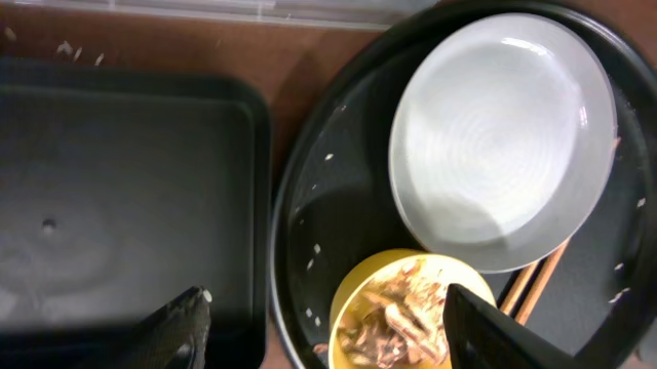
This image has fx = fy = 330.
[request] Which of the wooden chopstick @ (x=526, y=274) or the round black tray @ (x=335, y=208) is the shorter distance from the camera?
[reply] the round black tray
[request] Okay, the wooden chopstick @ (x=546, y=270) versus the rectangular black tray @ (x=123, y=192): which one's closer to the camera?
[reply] the rectangular black tray
